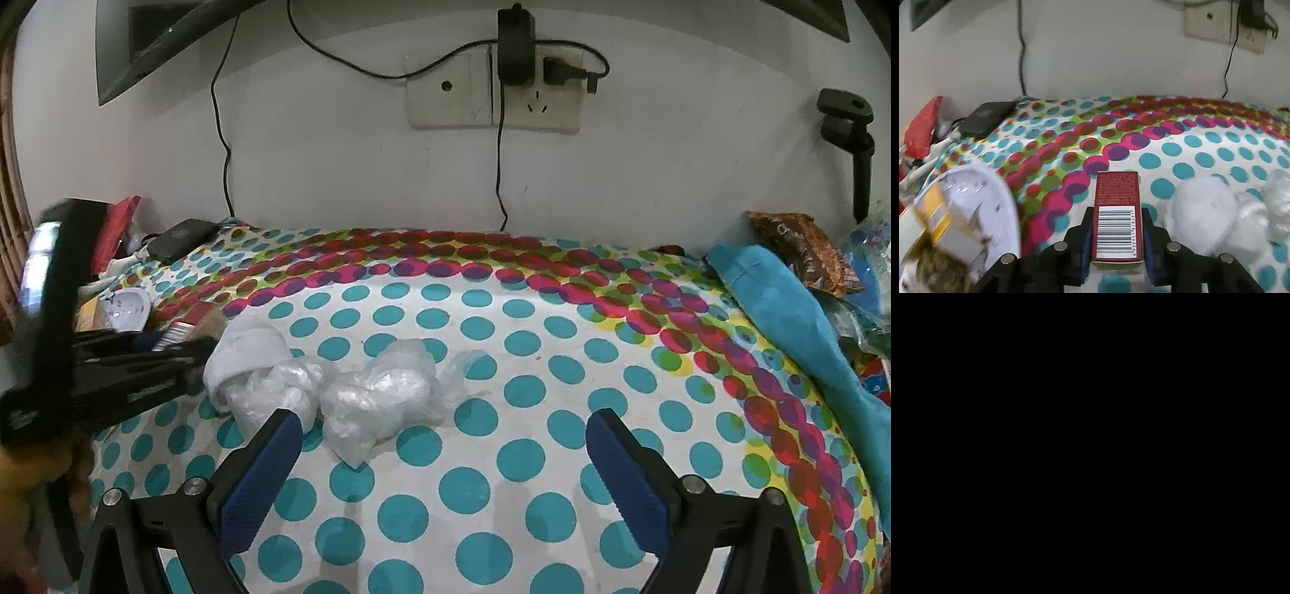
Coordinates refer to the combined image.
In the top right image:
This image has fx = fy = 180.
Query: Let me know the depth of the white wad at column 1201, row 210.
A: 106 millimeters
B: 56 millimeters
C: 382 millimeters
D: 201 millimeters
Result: A: 106 millimeters
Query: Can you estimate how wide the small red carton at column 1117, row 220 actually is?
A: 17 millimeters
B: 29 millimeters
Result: B: 29 millimeters
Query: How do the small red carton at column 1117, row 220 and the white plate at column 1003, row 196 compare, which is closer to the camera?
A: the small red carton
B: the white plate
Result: A: the small red carton
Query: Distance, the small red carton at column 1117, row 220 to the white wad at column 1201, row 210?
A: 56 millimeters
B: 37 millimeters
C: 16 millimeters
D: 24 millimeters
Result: A: 56 millimeters
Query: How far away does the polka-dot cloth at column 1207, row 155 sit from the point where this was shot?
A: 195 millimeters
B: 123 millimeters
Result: A: 195 millimeters
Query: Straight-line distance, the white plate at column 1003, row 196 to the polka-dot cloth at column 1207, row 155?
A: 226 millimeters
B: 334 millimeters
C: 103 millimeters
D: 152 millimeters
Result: A: 226 millimeters
